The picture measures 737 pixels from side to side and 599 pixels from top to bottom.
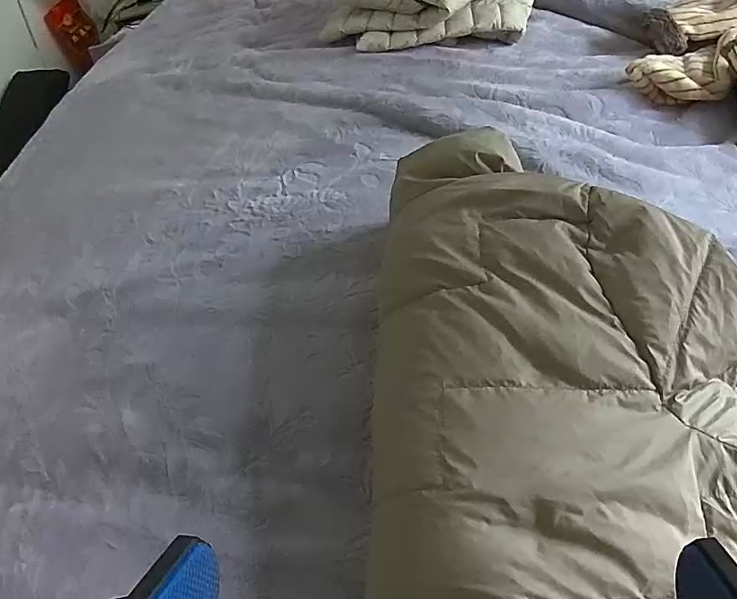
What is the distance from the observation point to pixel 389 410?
1.091 ft

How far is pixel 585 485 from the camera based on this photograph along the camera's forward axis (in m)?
0.266

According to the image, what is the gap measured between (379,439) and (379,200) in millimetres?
345

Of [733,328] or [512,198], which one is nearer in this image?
[733,328]

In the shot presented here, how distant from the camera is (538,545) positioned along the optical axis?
25.5cm

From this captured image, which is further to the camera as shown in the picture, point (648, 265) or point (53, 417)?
point (53, 417)

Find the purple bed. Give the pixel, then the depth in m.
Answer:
[154, 326], 0.542 m

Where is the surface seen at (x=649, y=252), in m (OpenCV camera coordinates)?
(0.179, -0.035, 0.321)

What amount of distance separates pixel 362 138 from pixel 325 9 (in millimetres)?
525

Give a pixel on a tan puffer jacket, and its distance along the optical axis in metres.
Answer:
(573, 397), 0.295 metres

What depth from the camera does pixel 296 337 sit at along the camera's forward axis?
507 mm

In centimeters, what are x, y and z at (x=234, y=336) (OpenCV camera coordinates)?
(-12.9, 3.3, 51.9)

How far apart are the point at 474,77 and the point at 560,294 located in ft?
1.848

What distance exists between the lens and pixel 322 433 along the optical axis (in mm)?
438

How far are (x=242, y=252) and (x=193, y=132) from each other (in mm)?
306

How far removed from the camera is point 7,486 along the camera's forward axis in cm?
42.9

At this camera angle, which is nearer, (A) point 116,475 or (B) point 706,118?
(A) point 116,475

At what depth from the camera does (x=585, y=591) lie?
0.237m

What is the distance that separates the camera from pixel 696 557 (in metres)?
0.089
